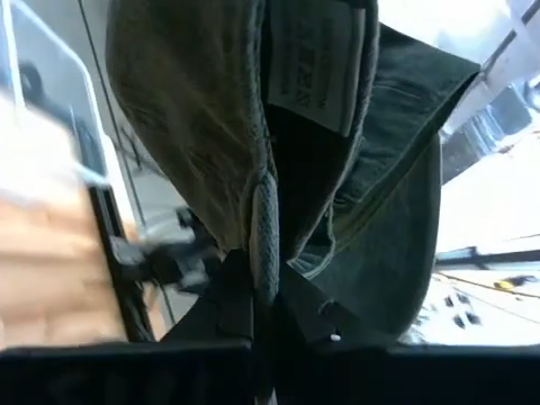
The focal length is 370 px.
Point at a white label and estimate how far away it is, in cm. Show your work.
Pixel: (311, 24)
Edge pixels: (271, 64), (345, 66)
Span in pixels = √((345 - 271)² + (66 - 64)²) = 74 px
Real span ≈ 2.1 cm
Distance = focal length × real span / span in pixels = 370 × 2.1 / 74 = 10.5 cm
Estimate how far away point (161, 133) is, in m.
0.128
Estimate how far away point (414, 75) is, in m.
0.163
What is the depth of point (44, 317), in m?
0.554
